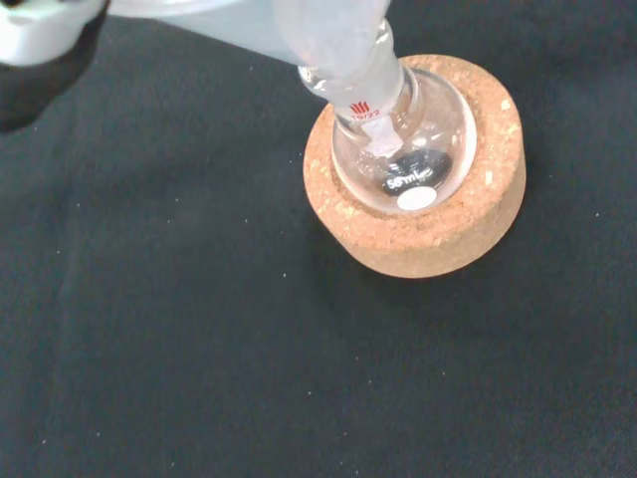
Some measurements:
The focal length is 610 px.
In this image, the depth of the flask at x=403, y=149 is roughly 196 mm.
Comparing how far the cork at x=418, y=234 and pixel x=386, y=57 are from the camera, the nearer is pixel x=386, y=57.
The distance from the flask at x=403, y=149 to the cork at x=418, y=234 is 28 mm.
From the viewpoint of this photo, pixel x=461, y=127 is 201 mm away.
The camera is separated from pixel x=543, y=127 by 230 mm.
